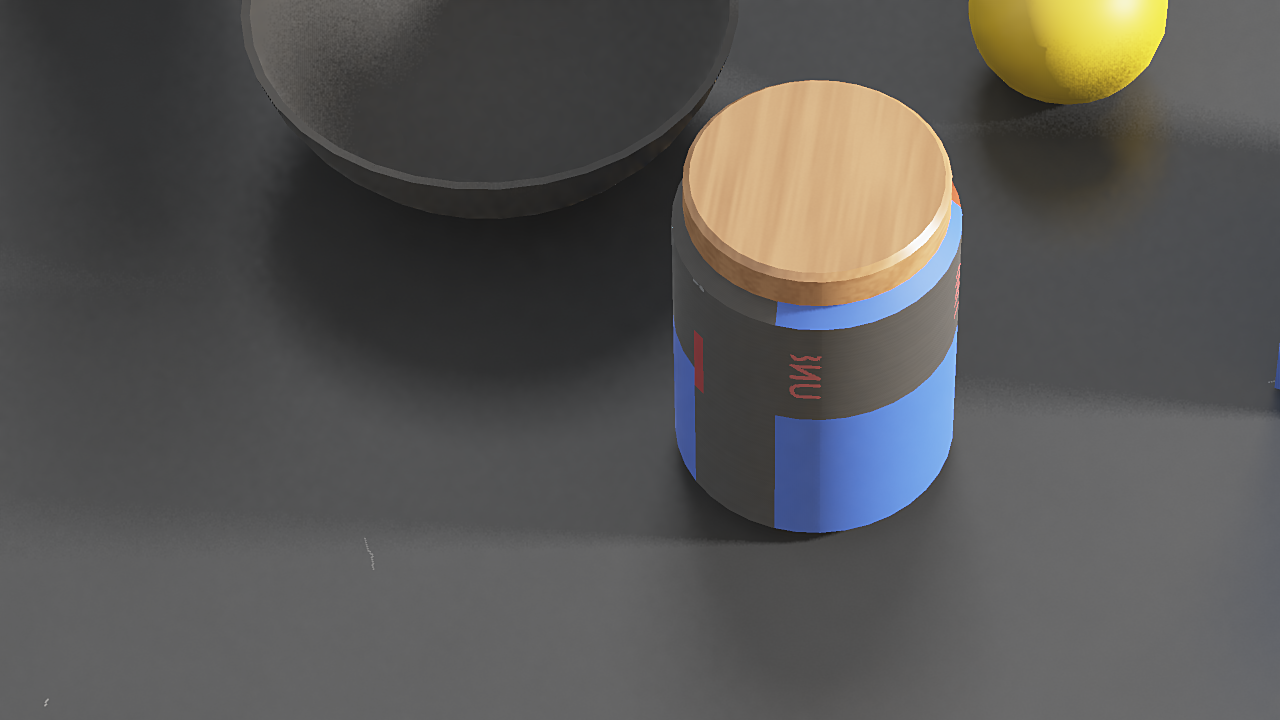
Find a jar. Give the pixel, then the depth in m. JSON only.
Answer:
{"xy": [815, 306], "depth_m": 1.615}

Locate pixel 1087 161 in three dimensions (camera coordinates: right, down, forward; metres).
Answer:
(0.150, -0.066, 1.798)

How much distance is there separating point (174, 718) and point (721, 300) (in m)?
0.215

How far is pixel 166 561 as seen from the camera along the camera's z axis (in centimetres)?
169.7

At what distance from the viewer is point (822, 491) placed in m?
1.676

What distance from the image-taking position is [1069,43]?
1771mm

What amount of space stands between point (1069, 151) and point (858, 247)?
0.689 ft

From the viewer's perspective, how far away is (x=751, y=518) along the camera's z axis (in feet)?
5.559

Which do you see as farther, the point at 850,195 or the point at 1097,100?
the point at 1097,100

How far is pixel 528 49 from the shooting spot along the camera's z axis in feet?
6.001

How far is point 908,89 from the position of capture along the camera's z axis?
1820mm

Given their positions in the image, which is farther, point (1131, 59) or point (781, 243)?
point (1131, 59)

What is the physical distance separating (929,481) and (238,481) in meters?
0.221

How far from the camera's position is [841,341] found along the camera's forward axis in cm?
162.0

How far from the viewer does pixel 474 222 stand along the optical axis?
178.5 centimetres

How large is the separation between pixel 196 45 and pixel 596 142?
0.481 ft

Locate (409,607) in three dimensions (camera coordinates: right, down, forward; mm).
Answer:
(-72, 78, 1683)
